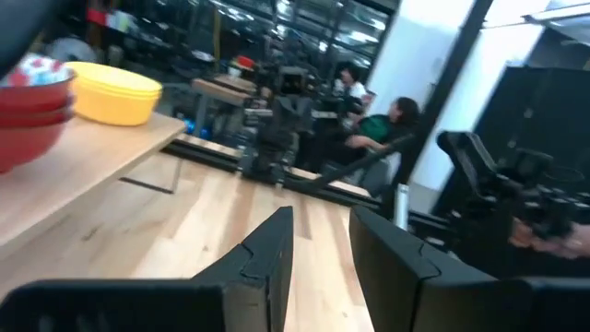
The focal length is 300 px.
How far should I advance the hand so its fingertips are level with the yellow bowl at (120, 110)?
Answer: 300 mm.
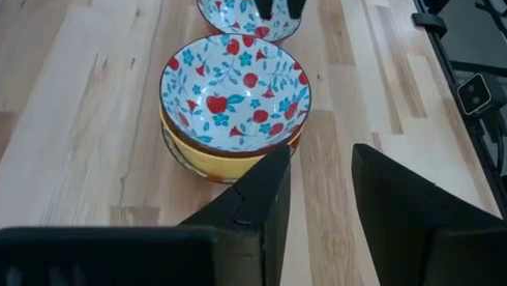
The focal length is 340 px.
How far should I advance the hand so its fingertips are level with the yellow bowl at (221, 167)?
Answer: 116 mm.
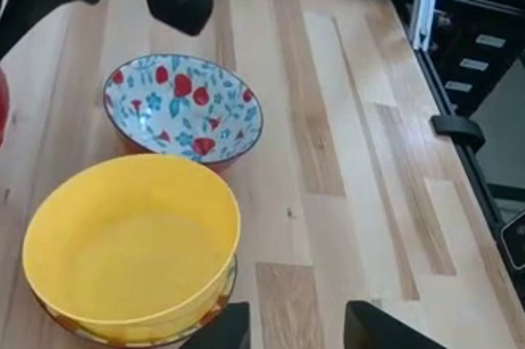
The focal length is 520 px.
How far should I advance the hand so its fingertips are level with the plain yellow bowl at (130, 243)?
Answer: 206 mm.
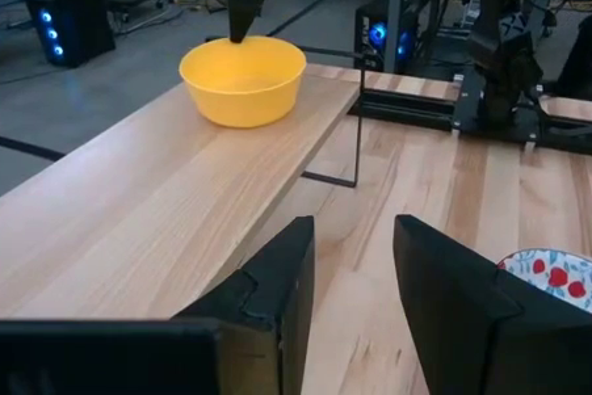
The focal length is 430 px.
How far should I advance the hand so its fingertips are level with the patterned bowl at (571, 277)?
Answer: 230 mm.
